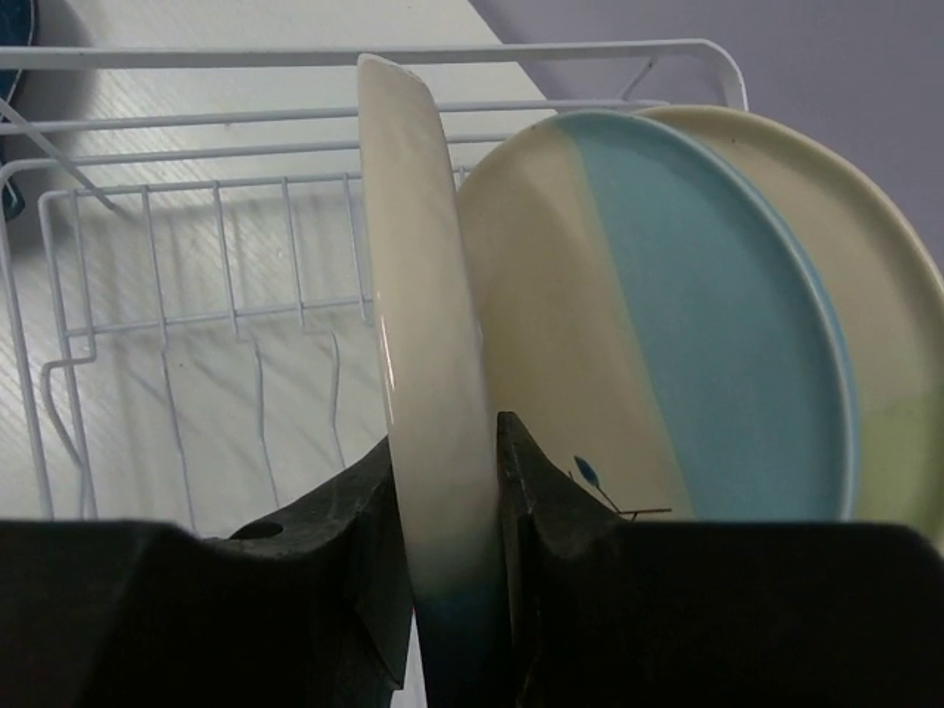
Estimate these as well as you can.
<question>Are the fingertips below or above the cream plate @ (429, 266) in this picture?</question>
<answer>Below.</answer>
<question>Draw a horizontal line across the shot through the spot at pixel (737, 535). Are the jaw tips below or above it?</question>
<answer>Above.</answer>
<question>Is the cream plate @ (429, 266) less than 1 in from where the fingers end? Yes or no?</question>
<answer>No.</answer>
